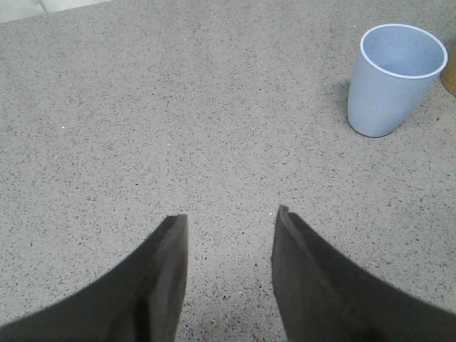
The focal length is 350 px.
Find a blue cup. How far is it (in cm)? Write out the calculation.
Position in the image: (401, 60)
Endpoints: (357, 57), (419, 100)
Size in the image = sqrt((419 - 357)**2 + (100 - 57)**2) = 75 px
Actual size ~ 7.3 cm
Depth = focal length * actual size / size in the image = 350 * 7.3 / 75 = 34.1 cm
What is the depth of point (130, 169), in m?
0.396
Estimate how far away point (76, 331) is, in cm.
5.8
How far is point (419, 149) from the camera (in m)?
0.395
